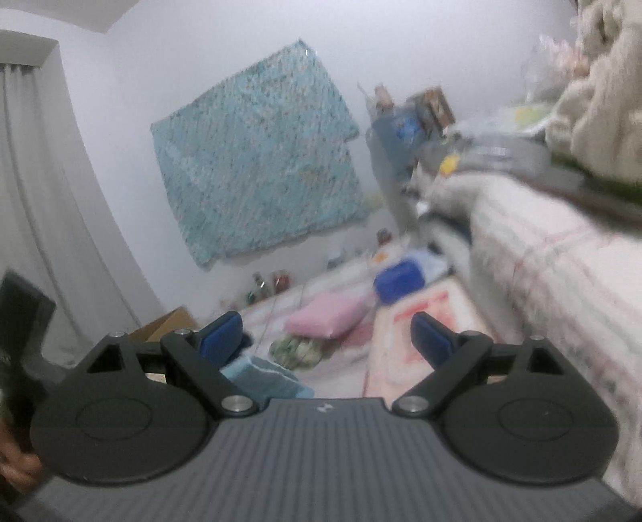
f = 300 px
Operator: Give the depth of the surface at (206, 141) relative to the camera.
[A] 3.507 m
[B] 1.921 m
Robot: [B]
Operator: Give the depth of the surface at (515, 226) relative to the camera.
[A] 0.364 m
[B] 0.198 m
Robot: [B]
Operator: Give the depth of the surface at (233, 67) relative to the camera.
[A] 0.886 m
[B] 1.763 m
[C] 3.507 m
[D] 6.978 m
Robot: [B]
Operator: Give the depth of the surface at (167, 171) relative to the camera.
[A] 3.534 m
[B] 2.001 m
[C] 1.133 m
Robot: [B]
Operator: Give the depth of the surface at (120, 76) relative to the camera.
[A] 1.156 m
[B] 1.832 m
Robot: [B]
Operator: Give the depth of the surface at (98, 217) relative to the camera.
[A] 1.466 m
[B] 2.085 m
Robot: [A]
